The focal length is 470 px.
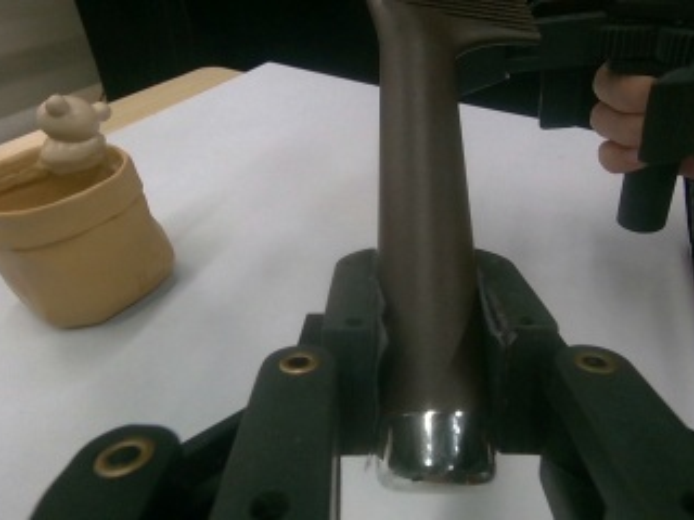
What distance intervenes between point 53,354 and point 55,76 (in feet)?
4.966

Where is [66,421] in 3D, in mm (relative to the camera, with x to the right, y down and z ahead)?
(-127, 73, 220)

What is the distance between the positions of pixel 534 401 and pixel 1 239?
23.9cm

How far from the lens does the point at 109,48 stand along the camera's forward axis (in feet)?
4.231

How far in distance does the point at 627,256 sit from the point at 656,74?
171 mm

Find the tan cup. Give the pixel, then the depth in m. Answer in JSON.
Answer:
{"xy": [61, 241], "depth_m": 0.229}

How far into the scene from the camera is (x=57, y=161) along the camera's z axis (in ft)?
0.832

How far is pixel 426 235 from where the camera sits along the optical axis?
8.2 cm

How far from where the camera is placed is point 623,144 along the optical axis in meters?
0.216

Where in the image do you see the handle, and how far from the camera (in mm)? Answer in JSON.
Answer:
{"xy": [426, 217], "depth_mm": 82}

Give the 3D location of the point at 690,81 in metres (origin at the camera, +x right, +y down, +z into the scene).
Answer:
(0.087, -0.045, 0.113)

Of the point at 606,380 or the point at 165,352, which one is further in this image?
the point at 165,352

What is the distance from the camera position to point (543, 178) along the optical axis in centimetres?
40.6

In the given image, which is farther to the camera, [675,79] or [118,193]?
[118,193]

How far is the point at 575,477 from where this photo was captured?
62mm

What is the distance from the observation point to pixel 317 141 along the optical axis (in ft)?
1.456

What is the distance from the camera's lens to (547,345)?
2.73 inches

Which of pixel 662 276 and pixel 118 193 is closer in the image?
pixel 118 193

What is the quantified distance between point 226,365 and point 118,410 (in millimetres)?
52
